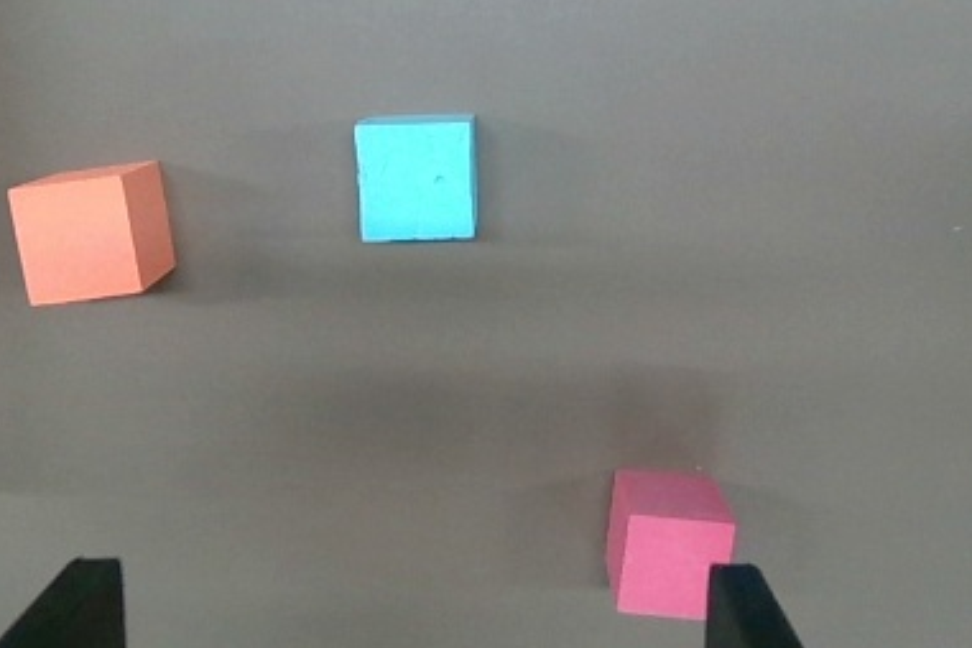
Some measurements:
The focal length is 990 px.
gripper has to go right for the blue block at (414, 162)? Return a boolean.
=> False
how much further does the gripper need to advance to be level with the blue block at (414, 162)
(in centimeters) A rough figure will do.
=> 34 centimeters.
